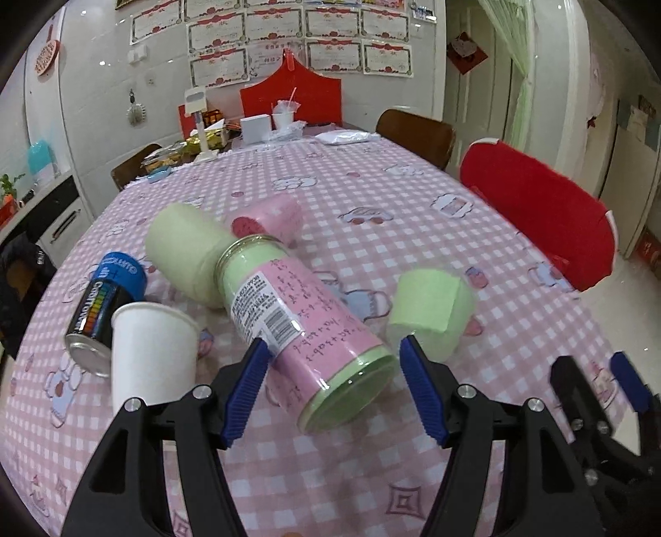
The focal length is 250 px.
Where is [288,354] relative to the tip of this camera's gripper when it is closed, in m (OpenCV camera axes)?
(-0.021, 0.002, -0.014)

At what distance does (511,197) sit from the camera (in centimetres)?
48.2

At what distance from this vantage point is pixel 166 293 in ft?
0.789

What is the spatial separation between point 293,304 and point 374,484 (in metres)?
0.122

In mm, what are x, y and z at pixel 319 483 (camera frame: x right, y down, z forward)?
(-8, 126, 117)

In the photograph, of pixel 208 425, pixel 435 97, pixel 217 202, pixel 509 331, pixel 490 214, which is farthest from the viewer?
pixel 435 97

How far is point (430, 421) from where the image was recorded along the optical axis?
74 millimetres

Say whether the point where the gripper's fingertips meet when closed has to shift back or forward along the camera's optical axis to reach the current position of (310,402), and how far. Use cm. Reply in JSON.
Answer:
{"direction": "back", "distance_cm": 2.8}

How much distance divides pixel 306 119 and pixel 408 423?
3.537ft

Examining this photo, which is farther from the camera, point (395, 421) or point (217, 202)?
point (217, 202)

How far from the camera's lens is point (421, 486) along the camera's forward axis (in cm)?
11.0

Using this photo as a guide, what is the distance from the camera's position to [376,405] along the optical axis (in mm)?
156

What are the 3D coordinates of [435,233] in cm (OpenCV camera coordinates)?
(13.2, -5.5, 30.5)

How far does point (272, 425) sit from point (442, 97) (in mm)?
1651

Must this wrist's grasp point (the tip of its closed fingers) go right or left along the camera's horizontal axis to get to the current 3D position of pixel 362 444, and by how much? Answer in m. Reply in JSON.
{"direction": "right", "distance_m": 0.020}

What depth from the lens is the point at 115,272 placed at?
0.177 metres

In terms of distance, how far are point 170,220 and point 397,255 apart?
0.775 ft

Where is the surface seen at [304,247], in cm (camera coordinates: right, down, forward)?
(-3.2, -3.2, 28.8)

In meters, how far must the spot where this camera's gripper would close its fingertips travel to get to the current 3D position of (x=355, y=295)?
0.106

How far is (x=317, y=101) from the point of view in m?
0.869

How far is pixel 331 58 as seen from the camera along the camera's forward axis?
35.10 inches

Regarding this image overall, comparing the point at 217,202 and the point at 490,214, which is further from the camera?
the point at 217,202

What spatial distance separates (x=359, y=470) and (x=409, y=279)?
0.436 ft

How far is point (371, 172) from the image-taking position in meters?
0.466

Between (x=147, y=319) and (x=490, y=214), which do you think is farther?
(x=490, y=214)

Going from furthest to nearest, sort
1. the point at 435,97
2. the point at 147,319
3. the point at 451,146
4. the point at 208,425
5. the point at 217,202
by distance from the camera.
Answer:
the point at 435,97, the point at 451,146, the point at 217,202, the point at 147,319, the point at 208,425

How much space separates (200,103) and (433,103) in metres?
1.243
